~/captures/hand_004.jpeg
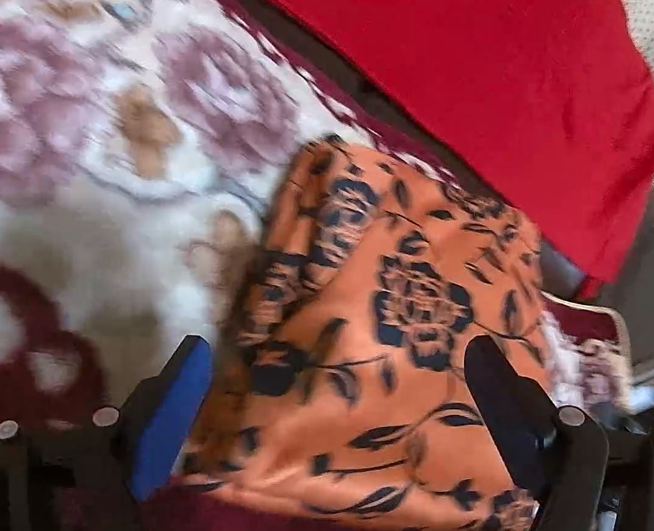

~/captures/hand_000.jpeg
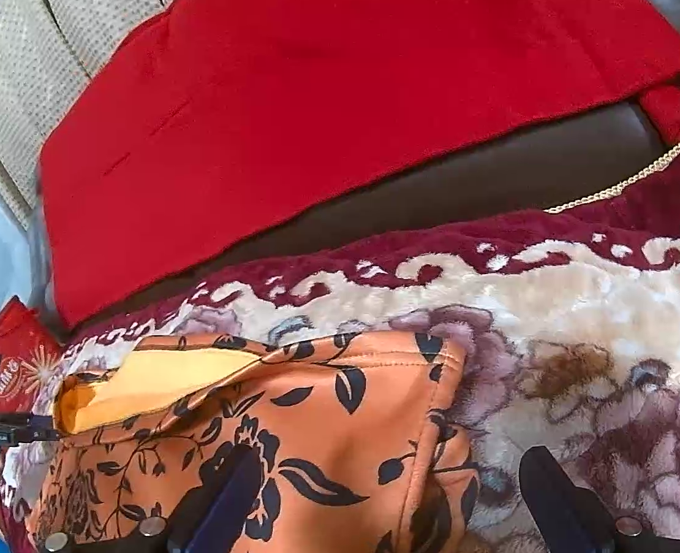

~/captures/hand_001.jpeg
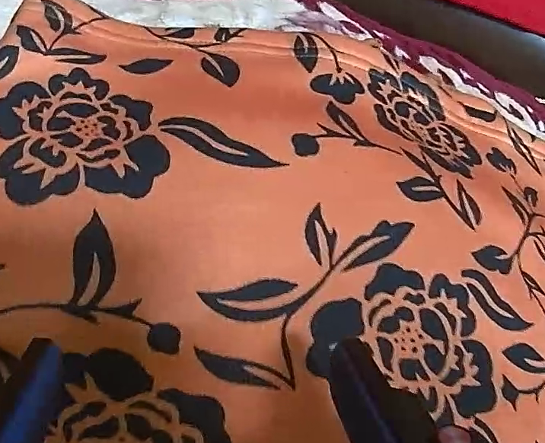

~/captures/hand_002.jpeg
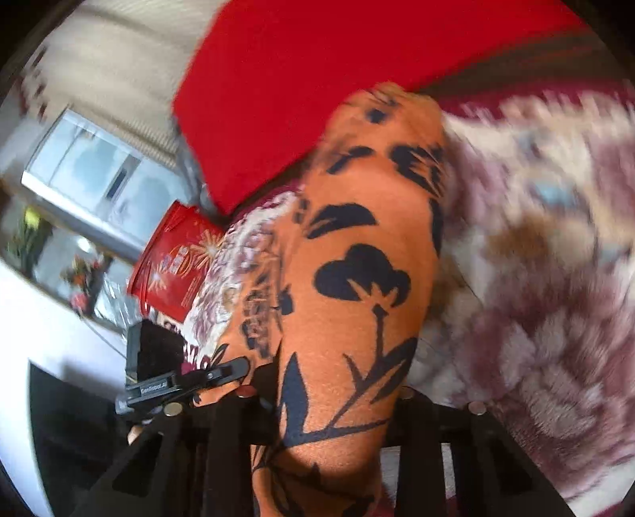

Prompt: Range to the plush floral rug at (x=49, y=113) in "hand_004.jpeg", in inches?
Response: 5.6 in.

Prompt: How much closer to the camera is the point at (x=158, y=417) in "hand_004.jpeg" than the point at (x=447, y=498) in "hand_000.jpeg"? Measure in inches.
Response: 2.4 in.

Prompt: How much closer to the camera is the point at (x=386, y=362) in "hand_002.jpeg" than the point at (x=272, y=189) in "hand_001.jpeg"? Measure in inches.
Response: 4.2 in.

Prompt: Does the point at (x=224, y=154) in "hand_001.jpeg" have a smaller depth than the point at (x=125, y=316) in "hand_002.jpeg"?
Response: Yes.

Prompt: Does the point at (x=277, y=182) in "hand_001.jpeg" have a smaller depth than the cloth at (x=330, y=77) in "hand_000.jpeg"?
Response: Yes.

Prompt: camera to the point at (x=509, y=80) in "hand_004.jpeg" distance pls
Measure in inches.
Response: 17.9 in.

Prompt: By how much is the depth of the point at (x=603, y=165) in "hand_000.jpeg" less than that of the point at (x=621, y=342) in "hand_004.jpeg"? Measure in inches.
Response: 13.9 in.

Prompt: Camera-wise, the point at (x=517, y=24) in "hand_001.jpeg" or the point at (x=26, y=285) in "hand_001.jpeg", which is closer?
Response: The point at (x=26, y=285) in "hand_001.jpeg".

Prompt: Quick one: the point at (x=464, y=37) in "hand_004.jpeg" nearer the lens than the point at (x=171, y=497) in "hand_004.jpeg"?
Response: No.

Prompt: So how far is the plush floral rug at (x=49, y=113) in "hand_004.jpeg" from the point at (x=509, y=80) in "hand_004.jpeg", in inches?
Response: 21.7 in.

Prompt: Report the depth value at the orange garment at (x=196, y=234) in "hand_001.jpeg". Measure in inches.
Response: 6.2 in.

